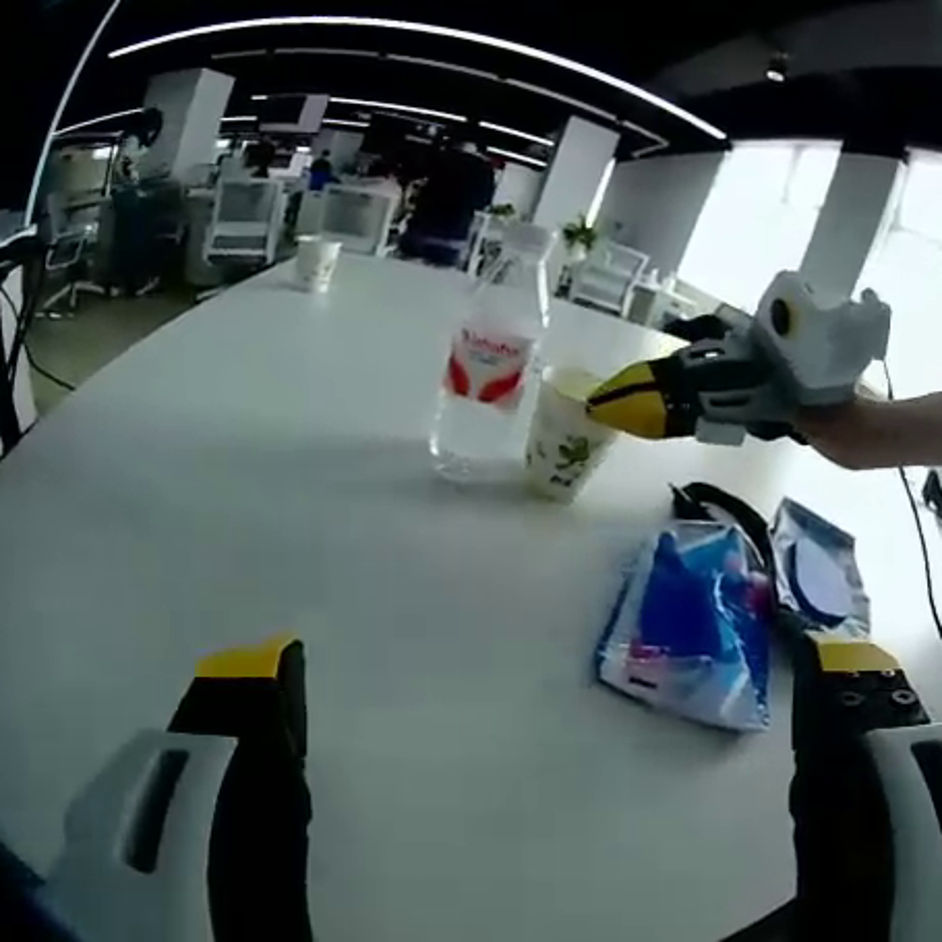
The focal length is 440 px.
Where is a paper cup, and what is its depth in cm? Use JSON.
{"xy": [568, 444], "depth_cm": 29.5}
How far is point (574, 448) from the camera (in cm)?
29.7
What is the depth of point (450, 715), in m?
0.159
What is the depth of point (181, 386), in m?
0.279
